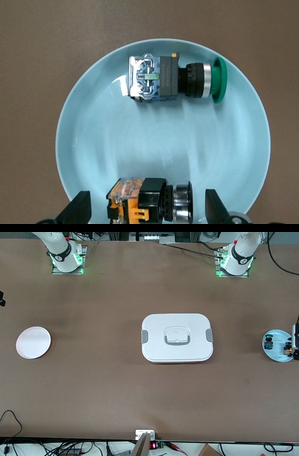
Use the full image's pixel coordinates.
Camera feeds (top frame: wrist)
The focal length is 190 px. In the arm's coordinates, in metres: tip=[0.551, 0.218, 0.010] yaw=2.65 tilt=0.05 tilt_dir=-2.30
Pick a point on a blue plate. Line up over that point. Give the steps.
Blue plate: pixel (99, 149)
Spot straight below the gripper: (149, 194)
Offset right in the image ≈ -0.046 m
Offset up in the image ≈ 0.037 m
Image right, in the arm's axes = (cos(yaw), sin(yaw)) = (cos(2.65), sin(2.65)) = (-0.882, 0.472)
Image up, in the arm's axes = (-sin(yaw), cos(yaw)) = (-0.472, -0.882)
Move = offset right * image right + offset up * image up = -0.046 * (-0.882, 0.472) + 0.037 * (-0.472, -0.882) = (0.023, -0.054) m
Target = tip + move = (0.551, 0.218) + (0.023, -0.054) = (0.574, 0.164) m
Distance to move = sqrt(0.023^2 + (-0.054)^2) = 0.059 m
Lined up already (within 0.02 m)? 0.059 >= 0.02, so no
